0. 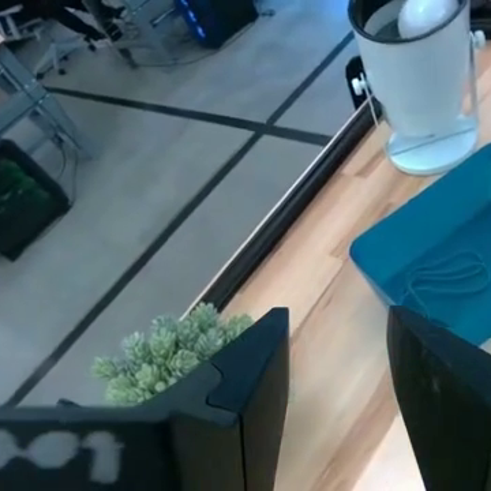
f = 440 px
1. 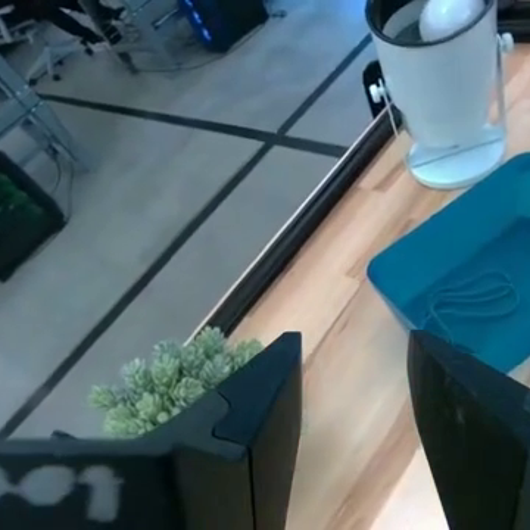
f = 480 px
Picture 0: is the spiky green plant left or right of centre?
Left.
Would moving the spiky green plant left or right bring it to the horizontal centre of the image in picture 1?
Right.
